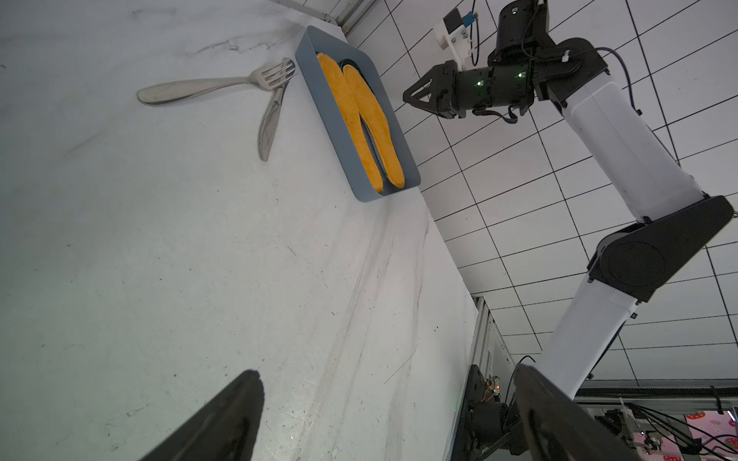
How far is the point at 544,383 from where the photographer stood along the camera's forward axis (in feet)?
0.265

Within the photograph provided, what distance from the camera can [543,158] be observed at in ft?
1.723

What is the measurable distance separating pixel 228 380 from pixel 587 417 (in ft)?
0.785

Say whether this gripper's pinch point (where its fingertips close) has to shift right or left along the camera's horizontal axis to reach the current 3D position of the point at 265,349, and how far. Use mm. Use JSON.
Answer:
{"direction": "left", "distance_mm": 108}

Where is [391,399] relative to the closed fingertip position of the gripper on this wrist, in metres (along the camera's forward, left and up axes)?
(0.253, -0.014, -0.162)

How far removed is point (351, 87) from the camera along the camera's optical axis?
46.1cm

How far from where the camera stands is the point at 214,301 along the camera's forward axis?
221 millimetres

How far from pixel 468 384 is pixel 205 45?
0.638m

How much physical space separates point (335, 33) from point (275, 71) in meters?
0.247

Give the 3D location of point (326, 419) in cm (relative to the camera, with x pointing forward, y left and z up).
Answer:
(26.7, 5.7, -18.2)

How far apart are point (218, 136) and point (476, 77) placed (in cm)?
34.1

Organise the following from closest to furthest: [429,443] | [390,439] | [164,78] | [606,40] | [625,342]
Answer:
[164,78] → [390,439] → [429,443] → [606,40] → [625,342]

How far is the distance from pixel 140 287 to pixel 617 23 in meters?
0.697

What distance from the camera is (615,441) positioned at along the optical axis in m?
0.062

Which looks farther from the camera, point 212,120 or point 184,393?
point 212,120

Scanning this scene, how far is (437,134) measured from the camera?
0.596 metres

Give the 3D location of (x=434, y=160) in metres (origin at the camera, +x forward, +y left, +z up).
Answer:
(0.620, -0.128, 0.159)

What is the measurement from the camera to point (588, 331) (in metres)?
0.331

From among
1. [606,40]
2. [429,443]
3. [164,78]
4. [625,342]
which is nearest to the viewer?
[164,78]

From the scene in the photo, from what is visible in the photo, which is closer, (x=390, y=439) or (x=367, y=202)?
(x=390, y=439)

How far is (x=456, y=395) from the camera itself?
1.568 ft

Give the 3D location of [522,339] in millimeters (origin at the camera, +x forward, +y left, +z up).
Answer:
(687, -375, -269)

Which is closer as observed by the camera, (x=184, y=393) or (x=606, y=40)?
(x=184, y=393)

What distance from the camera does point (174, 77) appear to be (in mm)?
250

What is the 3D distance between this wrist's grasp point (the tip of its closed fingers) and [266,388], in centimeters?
18.9

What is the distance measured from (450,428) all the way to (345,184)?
1.356ft

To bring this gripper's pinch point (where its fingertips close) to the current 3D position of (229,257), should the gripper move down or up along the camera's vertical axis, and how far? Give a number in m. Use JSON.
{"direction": "up", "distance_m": 0.028}
